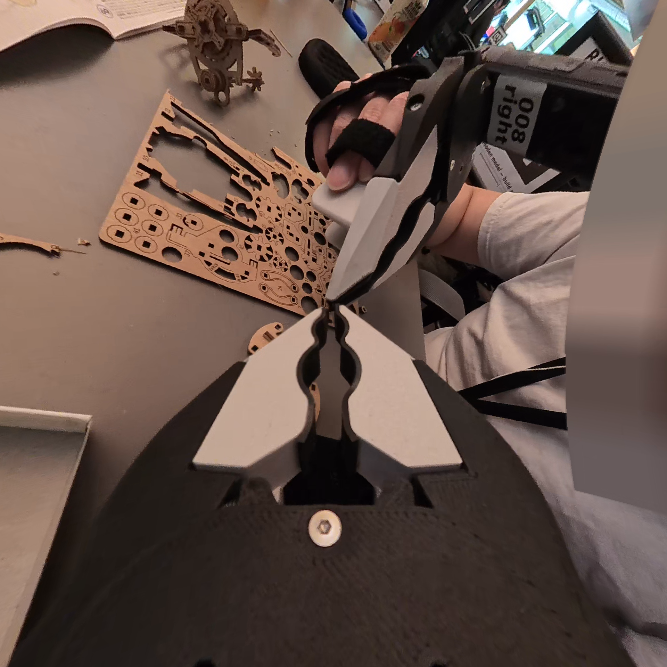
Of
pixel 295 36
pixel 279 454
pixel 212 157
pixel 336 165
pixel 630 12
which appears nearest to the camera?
pixel 279 454

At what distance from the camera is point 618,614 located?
216 millimetres

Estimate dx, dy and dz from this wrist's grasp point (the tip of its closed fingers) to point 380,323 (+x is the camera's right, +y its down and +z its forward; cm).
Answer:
(4.6, 0.5, 11.9)

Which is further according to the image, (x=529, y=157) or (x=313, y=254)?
(x=313, y=254)

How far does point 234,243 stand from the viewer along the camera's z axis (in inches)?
7.43

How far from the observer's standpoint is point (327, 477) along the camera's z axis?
6.11 inches

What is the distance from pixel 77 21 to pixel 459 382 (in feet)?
1.456

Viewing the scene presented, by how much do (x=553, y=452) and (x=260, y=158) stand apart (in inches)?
14.82

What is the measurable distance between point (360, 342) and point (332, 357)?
0.112m

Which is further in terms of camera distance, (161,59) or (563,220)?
(563,220)

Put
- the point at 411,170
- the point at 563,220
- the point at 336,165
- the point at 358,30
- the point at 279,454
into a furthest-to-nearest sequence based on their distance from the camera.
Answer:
1. the point at 358,30
2. the point at 563,220
3. the point at 336,165
4. the point at 411,170
5. the point at 279,454

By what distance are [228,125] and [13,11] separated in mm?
118

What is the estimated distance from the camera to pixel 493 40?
11.338 feet

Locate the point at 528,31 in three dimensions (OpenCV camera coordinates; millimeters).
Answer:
(2750, -4256, 3938)

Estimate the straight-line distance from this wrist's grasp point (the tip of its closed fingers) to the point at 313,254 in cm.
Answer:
10.3

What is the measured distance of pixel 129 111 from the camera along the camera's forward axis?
6.93 inches

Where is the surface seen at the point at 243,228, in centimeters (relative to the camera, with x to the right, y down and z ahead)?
(-6.5, -7.6, 20.3)

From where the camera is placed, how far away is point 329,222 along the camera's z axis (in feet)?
0.879

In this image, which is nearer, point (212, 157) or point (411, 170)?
point (411, 170)

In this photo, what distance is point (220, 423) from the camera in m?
0.074

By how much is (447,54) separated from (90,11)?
3498 millimetres

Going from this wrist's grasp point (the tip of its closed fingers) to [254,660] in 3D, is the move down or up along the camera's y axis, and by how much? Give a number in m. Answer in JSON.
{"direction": "down", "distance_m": 0.058}

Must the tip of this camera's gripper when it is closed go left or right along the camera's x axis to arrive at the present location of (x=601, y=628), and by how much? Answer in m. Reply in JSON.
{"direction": "right", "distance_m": 0.041}

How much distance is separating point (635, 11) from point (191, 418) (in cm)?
769.9

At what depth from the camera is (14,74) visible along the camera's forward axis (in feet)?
0.464

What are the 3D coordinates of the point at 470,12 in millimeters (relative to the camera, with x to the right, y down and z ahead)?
(1389, -3256, 2837)

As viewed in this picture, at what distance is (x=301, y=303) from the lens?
0.214 meters
